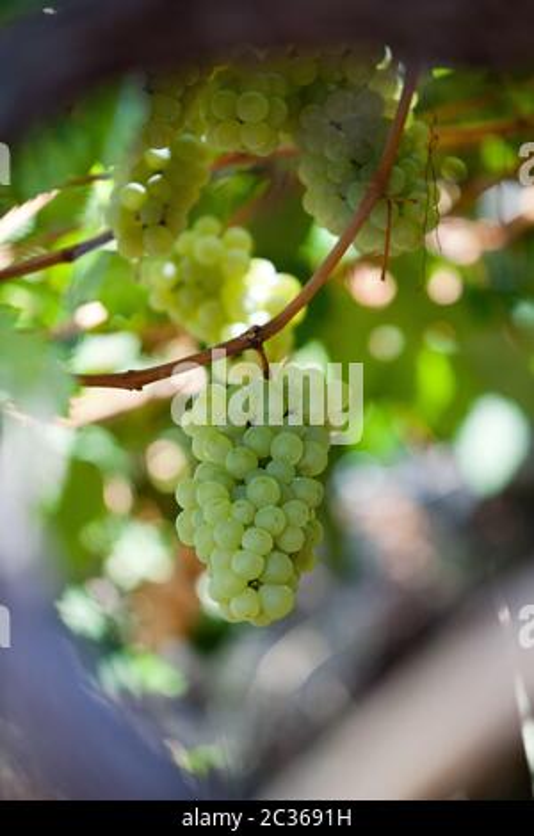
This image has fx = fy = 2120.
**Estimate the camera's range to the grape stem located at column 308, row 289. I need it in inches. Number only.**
53.3

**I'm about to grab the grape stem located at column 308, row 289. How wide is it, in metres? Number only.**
0.008

